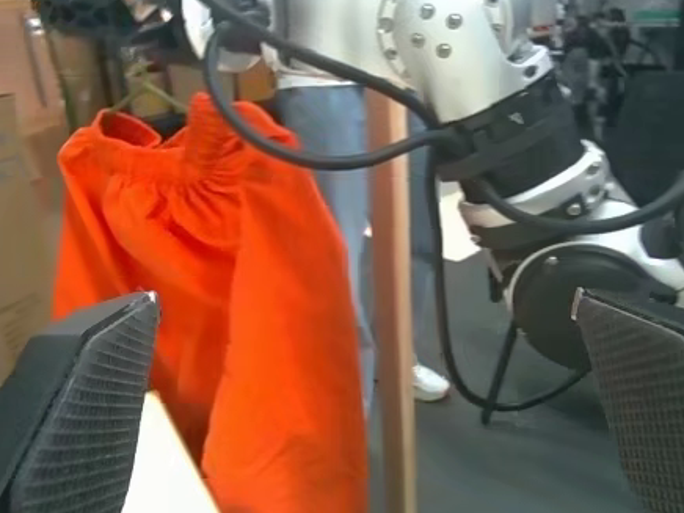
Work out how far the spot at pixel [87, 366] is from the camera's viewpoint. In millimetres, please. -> 75 mm.
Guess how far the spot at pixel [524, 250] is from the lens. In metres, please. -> Its depth is about 0.298 m.
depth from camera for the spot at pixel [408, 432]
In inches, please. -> 27.2 in, roughly.
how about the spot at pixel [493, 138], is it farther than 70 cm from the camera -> nope
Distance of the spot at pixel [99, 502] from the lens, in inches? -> I'd say 3.0 in.
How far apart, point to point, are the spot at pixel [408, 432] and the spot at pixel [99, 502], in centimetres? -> Around 64.5 cm, point to point.
